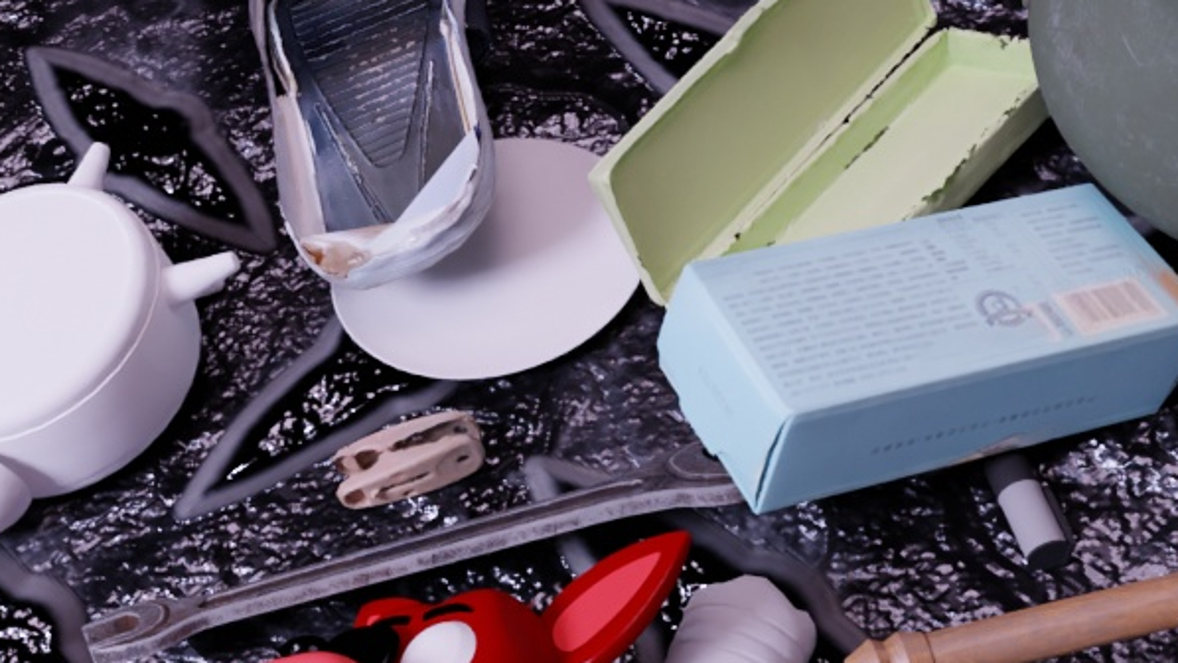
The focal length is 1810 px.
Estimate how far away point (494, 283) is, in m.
0.750
